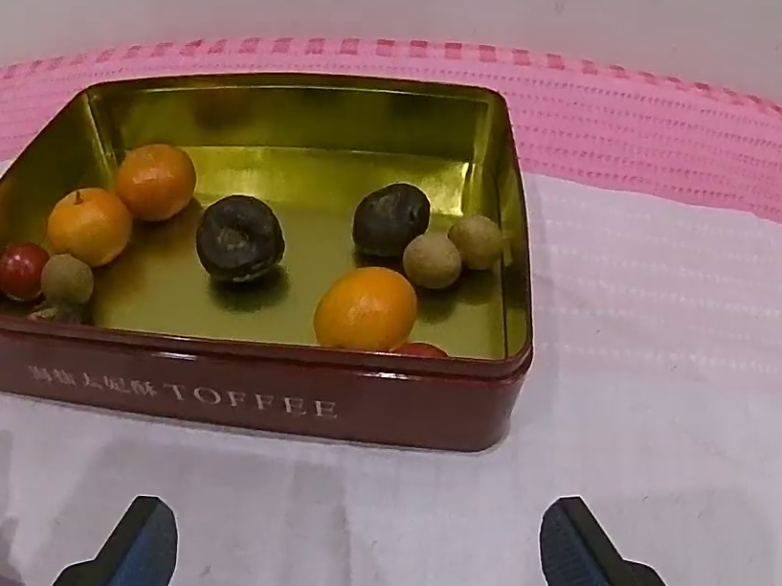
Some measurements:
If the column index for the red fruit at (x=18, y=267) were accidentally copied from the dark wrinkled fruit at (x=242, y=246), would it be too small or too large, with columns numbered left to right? too large
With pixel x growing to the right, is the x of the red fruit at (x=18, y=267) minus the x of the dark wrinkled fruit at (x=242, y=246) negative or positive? negative
